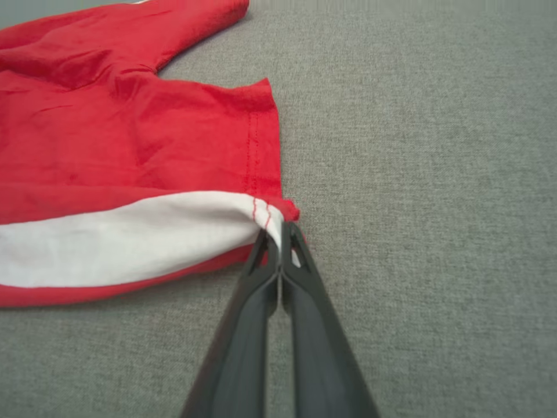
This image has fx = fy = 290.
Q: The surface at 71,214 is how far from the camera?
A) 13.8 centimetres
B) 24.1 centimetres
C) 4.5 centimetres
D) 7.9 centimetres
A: A
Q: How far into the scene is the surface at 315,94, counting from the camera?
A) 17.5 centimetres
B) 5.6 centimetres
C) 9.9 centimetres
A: A
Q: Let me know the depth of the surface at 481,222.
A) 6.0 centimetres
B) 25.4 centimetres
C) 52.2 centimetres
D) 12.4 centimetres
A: D
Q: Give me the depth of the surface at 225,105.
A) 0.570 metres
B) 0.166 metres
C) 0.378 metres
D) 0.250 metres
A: B
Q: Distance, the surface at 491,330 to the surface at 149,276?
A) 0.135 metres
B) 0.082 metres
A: A
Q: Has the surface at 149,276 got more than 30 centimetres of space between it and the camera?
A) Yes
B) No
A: B
